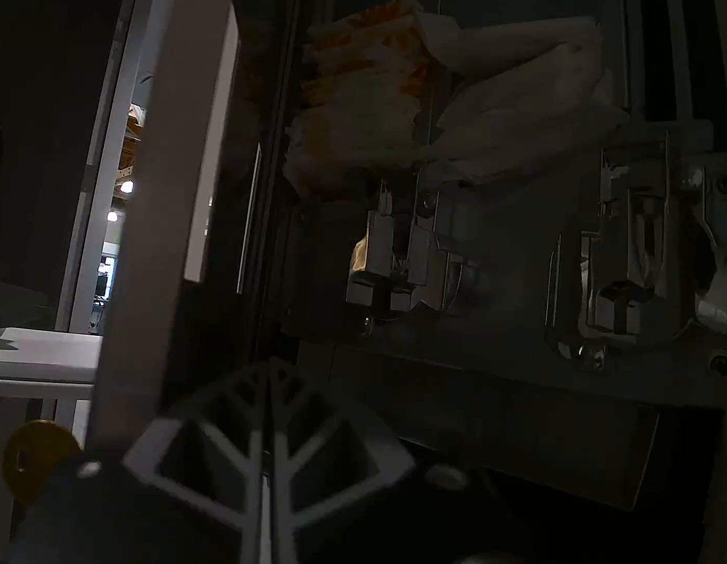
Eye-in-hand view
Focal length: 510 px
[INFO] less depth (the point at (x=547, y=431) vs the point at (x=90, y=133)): The point at (x=547, y=431).
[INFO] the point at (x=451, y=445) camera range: 266 millimeters.
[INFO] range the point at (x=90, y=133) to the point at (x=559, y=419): 1966 millimeters.
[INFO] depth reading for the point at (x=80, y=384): 557 millimeters.
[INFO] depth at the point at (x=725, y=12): 187 millimeters.
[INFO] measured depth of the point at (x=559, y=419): 235 millimeters.
